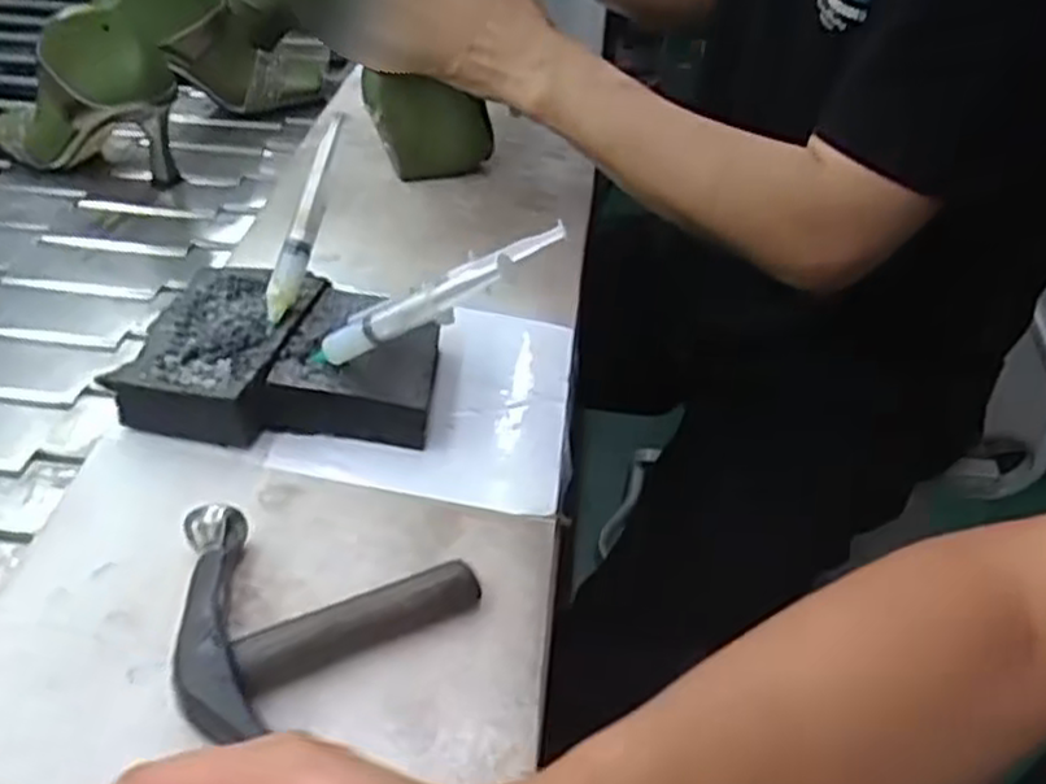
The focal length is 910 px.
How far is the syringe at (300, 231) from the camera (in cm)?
53.6
